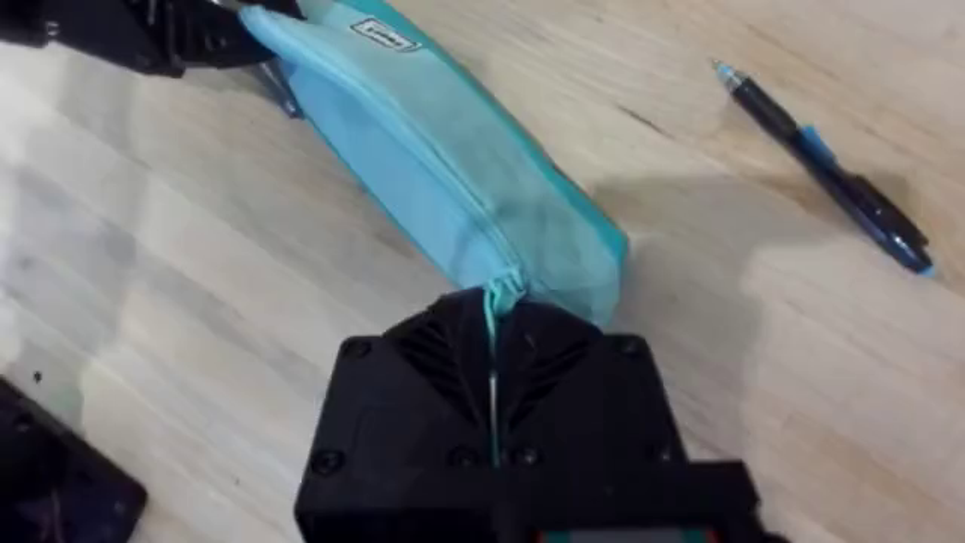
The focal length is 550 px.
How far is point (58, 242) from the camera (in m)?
0.387
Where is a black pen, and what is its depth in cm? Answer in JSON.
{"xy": [876, 213], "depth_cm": 27.1}
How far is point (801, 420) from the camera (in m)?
0.292
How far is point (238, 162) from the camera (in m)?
0.353
